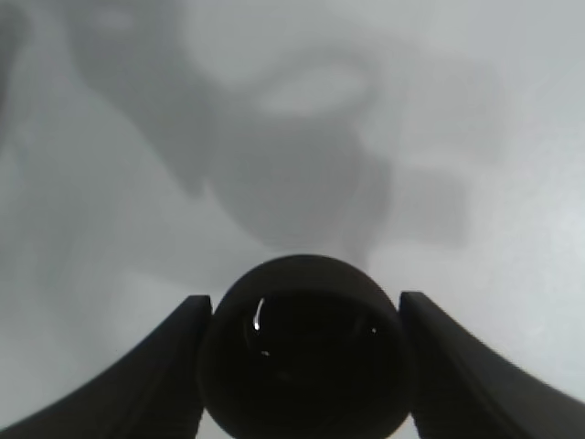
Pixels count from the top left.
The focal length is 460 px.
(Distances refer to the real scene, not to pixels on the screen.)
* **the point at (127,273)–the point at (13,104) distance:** 8.0 cm
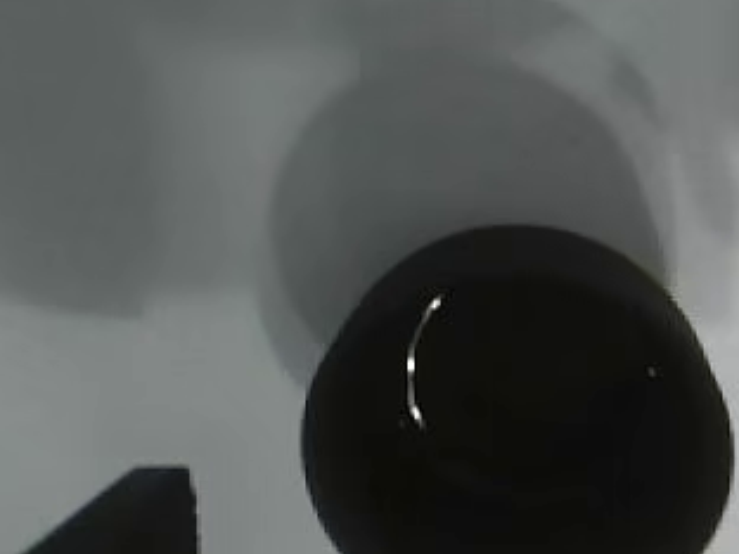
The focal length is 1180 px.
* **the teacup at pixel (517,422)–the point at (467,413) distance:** 0.7 cm
